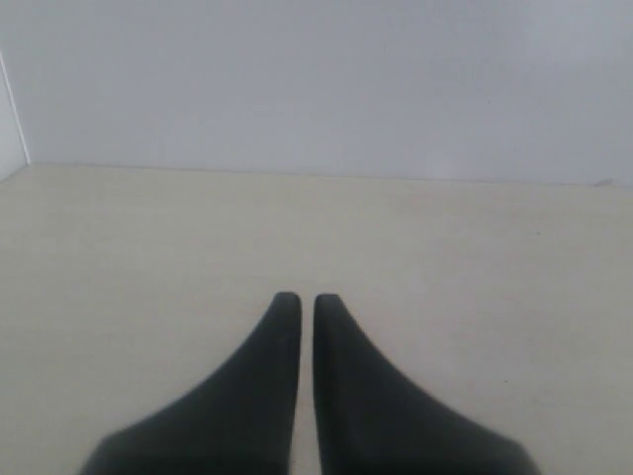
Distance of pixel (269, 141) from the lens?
65.3 centimeters.

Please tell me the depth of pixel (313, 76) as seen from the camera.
60.2 centimeters.

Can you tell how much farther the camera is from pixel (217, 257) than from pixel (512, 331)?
8.9 centimeters.

